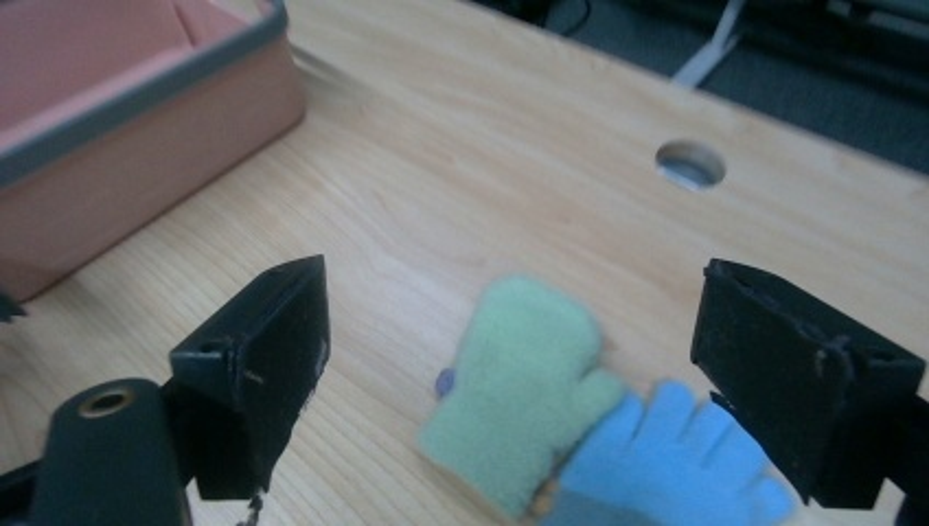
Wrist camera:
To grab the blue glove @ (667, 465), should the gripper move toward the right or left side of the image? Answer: Right.
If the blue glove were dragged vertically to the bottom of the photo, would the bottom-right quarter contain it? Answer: Yes.
